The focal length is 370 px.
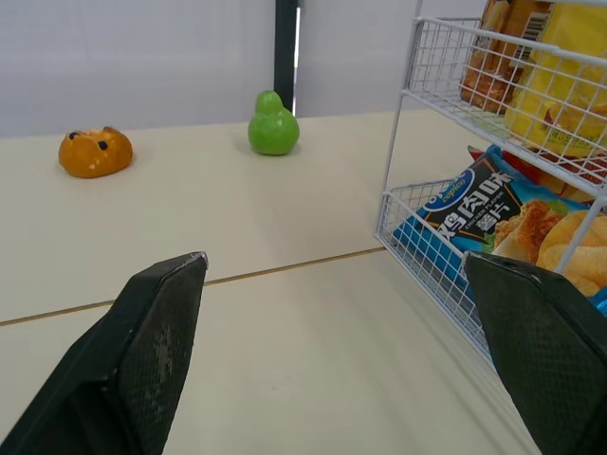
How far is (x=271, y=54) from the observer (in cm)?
72.9

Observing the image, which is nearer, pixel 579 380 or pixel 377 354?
pixel 579 380

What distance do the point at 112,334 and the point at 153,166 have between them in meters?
0.479

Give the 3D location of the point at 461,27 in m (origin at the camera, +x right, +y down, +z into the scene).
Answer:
(0.105, -0.136, 0.251)

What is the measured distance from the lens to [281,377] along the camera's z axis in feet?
0.831

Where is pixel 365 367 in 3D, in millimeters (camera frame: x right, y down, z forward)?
(42, 100, 265)

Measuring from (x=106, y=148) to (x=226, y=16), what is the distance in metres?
0.360

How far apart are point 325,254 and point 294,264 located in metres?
0.034

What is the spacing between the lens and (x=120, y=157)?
47.7cm

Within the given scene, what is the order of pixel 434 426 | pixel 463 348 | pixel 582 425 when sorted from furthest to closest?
pixel 463 348, pixel 434 426, pixel 582 425

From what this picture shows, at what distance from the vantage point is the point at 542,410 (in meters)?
0.071

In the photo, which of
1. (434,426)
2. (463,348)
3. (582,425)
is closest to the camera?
(582,425)

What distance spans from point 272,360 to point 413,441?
0.103m

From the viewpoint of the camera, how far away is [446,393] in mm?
251

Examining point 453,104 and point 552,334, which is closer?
point 552,334

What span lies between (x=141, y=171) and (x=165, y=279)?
45.7cm

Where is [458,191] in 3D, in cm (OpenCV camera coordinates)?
(13.1, -3.0, 32.0)

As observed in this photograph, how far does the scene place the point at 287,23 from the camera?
70.6cm

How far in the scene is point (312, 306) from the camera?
30.8 cm

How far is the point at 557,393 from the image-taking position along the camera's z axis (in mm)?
67

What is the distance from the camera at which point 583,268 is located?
0.241 metres

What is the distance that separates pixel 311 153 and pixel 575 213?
372 millimetres

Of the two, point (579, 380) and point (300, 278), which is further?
point (300, 278)
